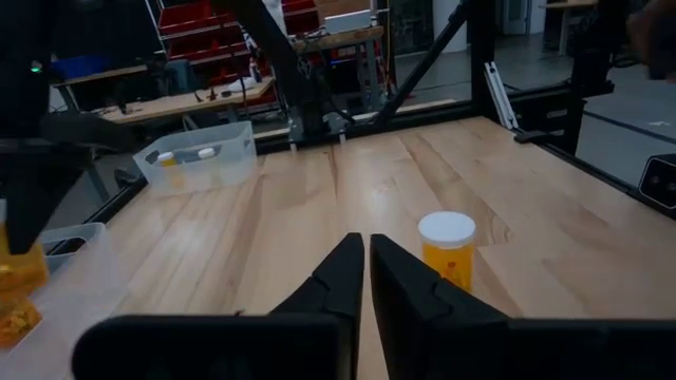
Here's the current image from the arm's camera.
Out of the spot at pixel x=187, y=239 and the spot at pixel x=184, y=206, closest to the camera is the spot at pixel x=187, y=239.
The distance separating the spot at pixel x=184, y=206 and the spot at pixel x=467, y=132 is roughly 531 mm.
Measured from the camera, the spot at pixel x=554, y=57 is 3720 mm away.
